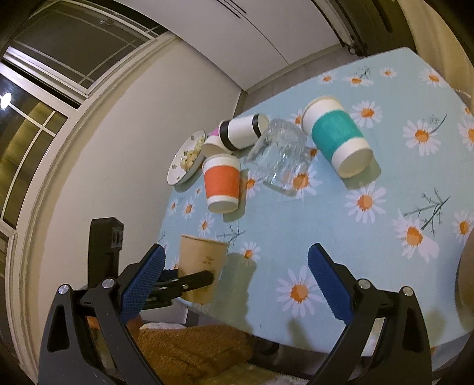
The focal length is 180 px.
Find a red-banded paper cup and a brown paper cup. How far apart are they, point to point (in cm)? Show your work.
Red-banded paper cup: pixel (221, 169), depth ≈ 32.1 cm
Brown paper cup: pixel (200, 254), depth ≈ 21.2 cm
Difference across the image ≈ 12.1 cm
Depth difference = 32.1 - 21.2 = 10.9 cm
Distance = √(difference across the image² + depth difference²) = √(12.1² + 10.9²) = 16.3 cm
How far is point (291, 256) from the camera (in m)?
0.22
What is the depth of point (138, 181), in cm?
77.1
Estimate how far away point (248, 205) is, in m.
0.32
